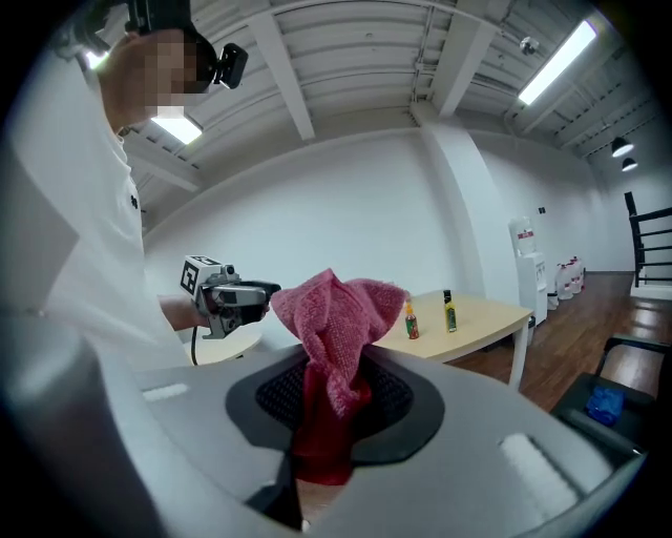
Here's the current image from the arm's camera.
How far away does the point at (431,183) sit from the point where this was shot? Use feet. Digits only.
4.8
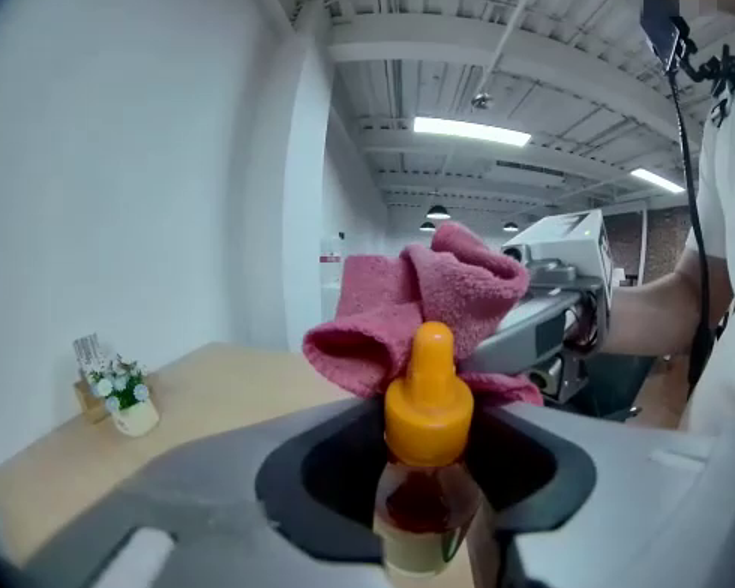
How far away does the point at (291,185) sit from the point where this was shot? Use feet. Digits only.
3.9
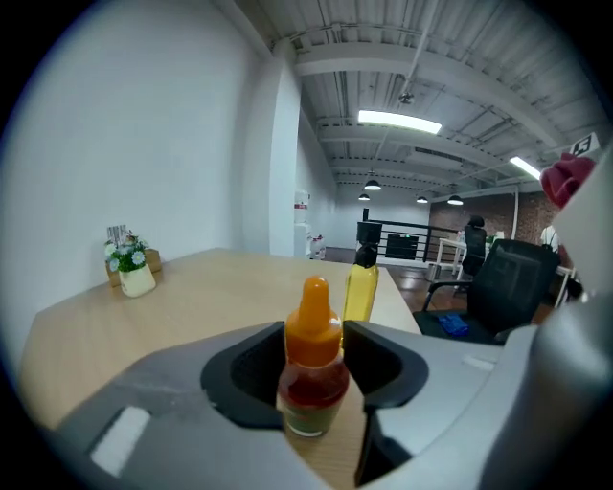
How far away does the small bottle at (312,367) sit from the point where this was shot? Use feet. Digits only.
0.3
